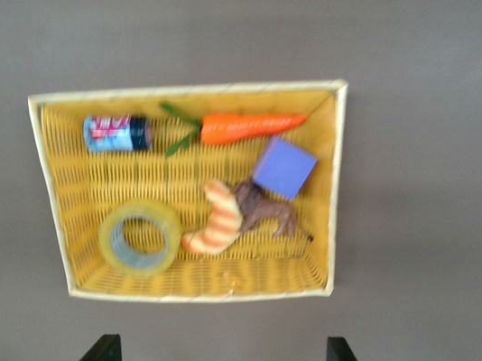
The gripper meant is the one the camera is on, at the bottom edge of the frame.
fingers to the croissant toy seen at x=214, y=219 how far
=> 35.3 centimeters
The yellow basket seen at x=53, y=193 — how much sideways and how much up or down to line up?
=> Left 24.8 centimeters and up 5.7 centimeters
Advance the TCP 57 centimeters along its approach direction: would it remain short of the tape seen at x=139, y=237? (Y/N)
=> N
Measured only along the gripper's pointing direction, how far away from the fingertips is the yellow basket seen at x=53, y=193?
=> 30.9 centimeters
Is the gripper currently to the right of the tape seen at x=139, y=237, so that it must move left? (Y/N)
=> Y
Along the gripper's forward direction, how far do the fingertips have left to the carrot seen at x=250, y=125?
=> 32.4 centimeters
